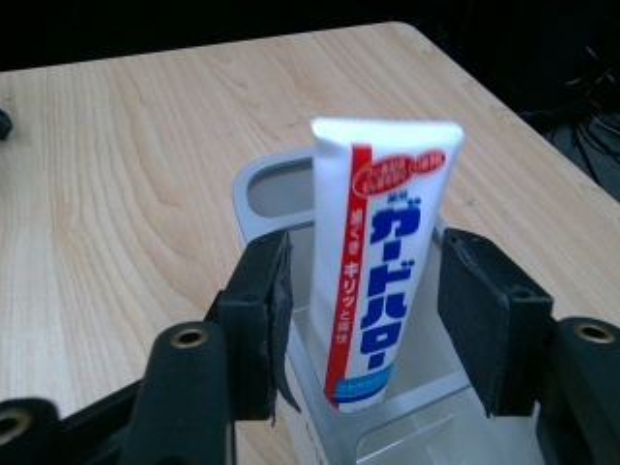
Question: What is the distance between the camera and the pale grey holder seen at <264, 194>?
Answer: 17.8 centimeters

Question: distance camera the point at <109, 409>
Answer: 6.2 centimeters

Question: Camera-wise, the point at <402, 258> or the point at <609, 258>, which is closer?
Answer: the point at <402, 258>

Question: Estimate, in the real 3D scene, the distance from the white toothpaste tube seen at <374, 262> to the pale grey holder seen at <264, 194>.
Answer: 5.6 centimeters

Question: What depth does the camera see the point at <349, 208> at?
Answer: 14.6 centimeters

